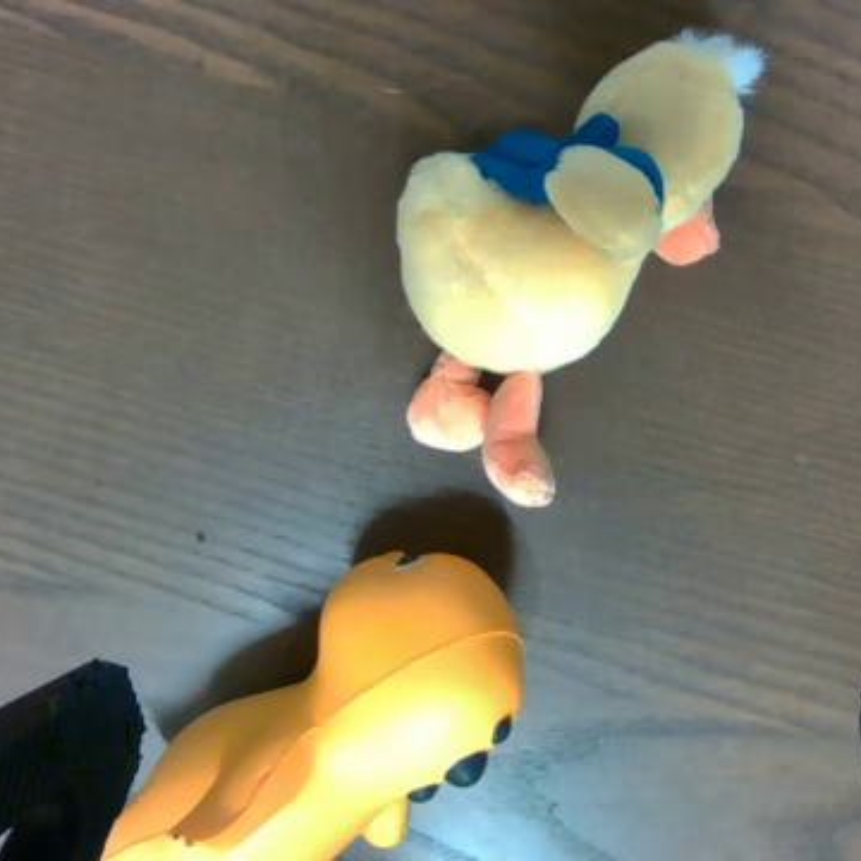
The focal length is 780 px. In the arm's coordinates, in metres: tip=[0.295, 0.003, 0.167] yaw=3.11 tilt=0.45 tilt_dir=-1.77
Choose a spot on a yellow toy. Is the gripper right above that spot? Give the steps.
Yellow toy: at (300, 766)
Spot straight below the gripper: (451, 519)
Gap right in the image ≈ -0.041 m
Gap up in the image ≈ -0.057 m
Image right, in the arm's axes = (cos(yaw), sin(yaw)) = (cos(3.11), sin(3.11)) = (-1.000, 0.032)
Image up, in the arm's axes = (-sin(yaw), cos(yaw)) = (-0.032, -1.000)
Move = gap right * image right + gap up * image up = -0.041 * (-1.000, 0.032) + (-0.057) * (-0.032, -1.000) = (0.043, 0.056) m
Goal = tip + move = (0.295, 0.003) + (0.043, 0.056) = (0.338, 0.059) m
Length of the move = sqrt(0.043^2 + 0.056^2) = 0.071 m
Lined up (within 0.02 m)? 0.071 >= 0.02, so no
